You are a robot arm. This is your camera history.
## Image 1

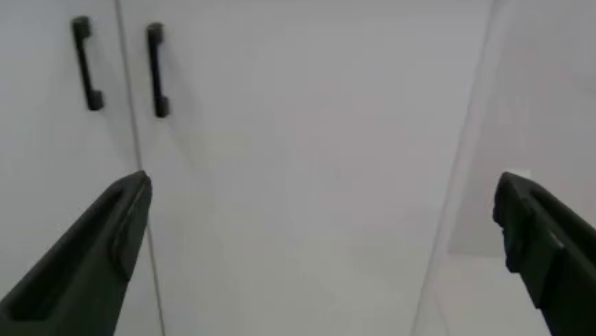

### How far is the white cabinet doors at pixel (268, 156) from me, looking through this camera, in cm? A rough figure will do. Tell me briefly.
It's 56 centimetres away.

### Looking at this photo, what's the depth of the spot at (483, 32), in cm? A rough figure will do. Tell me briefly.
47 centimetres or so.

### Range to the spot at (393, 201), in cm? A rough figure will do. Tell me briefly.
Approximately 59 centimetres.

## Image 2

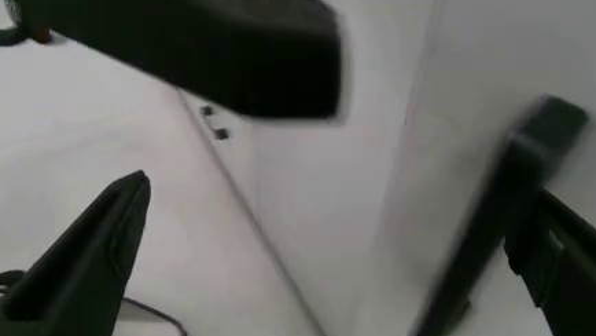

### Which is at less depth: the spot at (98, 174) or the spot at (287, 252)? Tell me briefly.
the spot at (287, 252)

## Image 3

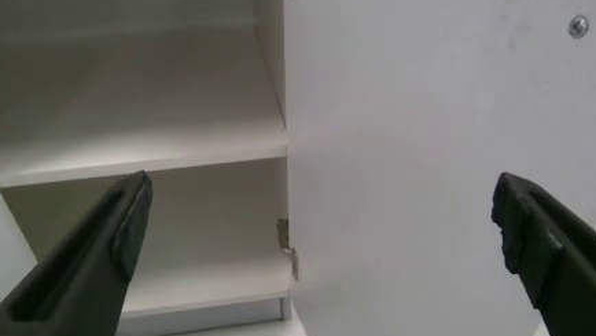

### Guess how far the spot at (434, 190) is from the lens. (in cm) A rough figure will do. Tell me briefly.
Approximately 27 centimetres.

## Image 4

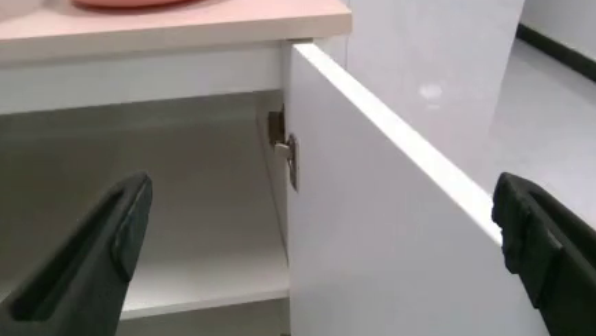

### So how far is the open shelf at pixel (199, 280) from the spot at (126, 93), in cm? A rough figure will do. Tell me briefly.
~28 centimetres

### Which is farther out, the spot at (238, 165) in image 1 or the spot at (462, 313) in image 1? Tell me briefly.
The farther one is the spot at (462, 313) in image 1.

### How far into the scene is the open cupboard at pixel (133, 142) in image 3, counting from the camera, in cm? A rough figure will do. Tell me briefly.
About 56 centimetres from the camera.

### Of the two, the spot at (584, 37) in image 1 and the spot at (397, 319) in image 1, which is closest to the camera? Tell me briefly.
The spot at (397, 319) in image 1.

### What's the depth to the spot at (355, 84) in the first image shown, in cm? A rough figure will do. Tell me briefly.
51 centimetres from the camera.

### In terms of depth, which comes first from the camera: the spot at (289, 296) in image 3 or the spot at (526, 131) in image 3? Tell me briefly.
The nearer one is the spot at (526, 131) in image 3.

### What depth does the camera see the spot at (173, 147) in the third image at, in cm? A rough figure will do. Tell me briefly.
56 centimetres, roughly.

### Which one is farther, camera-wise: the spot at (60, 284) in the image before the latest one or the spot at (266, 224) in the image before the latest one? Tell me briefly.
The spot at (266, 224) in the image before the latest one lies farther out.

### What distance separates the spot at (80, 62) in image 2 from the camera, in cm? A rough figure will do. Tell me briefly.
It's about 144 centimetres away.

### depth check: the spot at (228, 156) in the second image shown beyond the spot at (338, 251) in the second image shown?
Yes

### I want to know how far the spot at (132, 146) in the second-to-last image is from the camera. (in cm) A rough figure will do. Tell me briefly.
Roughly 56 centimetres.

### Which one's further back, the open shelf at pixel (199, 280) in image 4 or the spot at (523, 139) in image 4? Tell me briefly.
The spot at (523, 139) in image 4, it's more distant.

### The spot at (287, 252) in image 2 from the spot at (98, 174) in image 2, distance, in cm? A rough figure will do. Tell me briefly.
About 55 centimetres.

